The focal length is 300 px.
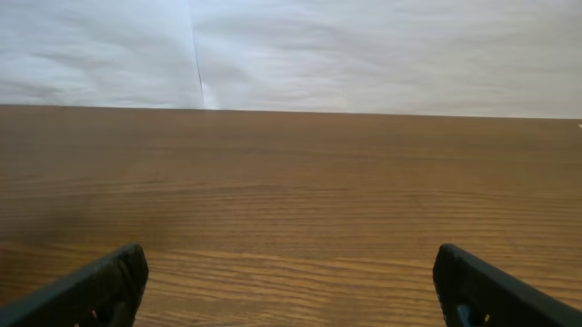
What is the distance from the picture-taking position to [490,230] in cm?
34.0

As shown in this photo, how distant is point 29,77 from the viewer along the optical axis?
2.080 ft

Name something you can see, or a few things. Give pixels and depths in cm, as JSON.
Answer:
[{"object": "pale wall", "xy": [364, 54], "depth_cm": 55.0}]

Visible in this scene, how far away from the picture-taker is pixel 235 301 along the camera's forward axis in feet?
0.88

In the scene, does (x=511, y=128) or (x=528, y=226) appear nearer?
(x=528, y=226)

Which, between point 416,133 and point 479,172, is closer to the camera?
point 479,172

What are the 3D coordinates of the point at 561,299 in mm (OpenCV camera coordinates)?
(246, 120, 268)

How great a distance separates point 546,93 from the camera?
0.56 meters

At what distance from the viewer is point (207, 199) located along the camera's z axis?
0.39 metres

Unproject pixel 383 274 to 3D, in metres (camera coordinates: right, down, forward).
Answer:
(0.092, 0.106, 0.291)

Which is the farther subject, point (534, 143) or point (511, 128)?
point (511, 128)

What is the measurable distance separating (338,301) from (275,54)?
453 mm

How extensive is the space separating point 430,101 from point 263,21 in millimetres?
358

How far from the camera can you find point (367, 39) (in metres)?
0.53

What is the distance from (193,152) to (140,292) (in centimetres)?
41.5

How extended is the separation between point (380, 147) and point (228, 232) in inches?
11.64

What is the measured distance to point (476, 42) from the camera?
1.711 feet

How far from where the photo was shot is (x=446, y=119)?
592mm
